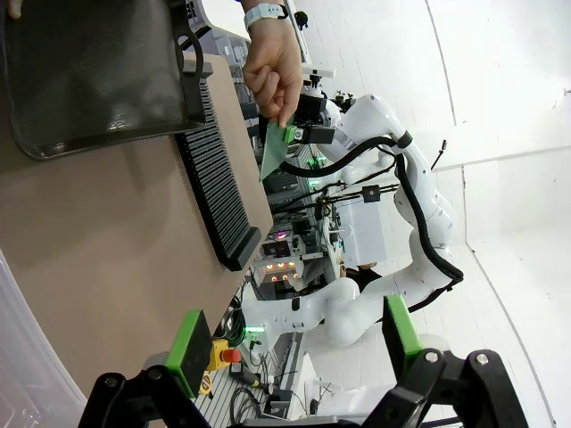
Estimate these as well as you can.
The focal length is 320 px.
> What's the depth of the point at (494,93) in this frame, in centimetres?
359.0
> What's the depth of the point at (345,44) in this frame, in centimetres?
380.4
> What's the depth of the point at (41,201) in this frame, in centimetres?
30.6
> What's the depth of the point at (185,178) in this frame, in centimetres?
63.5
> What's the depth of the point at (431,20) in this frame, in centimetres?
338.6
